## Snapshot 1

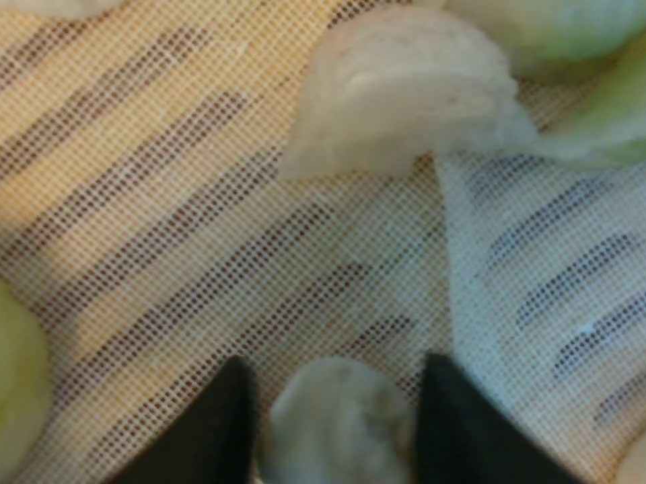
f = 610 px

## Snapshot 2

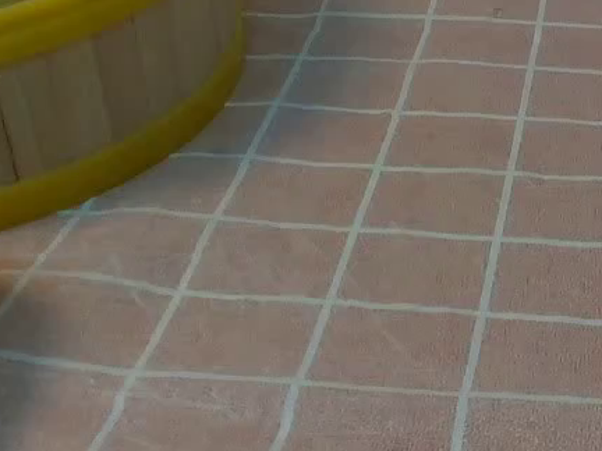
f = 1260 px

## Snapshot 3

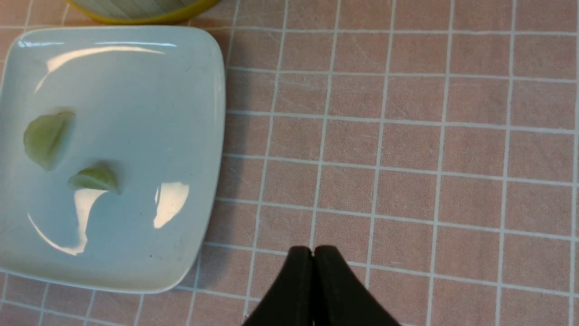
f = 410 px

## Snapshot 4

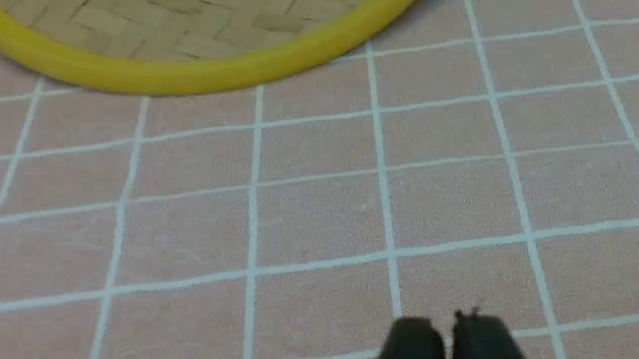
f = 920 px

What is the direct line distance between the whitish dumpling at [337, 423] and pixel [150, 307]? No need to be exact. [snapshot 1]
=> 4 centimeters
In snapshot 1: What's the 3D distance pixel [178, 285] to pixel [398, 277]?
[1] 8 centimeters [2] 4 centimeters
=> [2]
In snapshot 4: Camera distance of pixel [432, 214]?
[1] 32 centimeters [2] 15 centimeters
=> [1]
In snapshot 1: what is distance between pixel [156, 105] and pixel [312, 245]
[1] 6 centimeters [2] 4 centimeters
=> [2]
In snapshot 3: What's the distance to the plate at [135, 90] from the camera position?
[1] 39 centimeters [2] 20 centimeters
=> [1]
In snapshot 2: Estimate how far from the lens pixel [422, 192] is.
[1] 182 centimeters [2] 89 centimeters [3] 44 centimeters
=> [3]
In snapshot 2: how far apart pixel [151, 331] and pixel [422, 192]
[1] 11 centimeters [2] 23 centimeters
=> [1]
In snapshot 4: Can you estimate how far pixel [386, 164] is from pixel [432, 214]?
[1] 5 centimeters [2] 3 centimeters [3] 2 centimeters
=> [2]
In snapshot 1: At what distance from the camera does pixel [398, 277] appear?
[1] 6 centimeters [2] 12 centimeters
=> [2]
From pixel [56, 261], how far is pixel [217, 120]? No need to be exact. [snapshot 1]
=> 4 centimeters
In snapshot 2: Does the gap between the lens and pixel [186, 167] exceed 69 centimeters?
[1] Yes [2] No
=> [2]
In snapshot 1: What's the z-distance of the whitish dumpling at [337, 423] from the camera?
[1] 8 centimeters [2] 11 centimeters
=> [2]
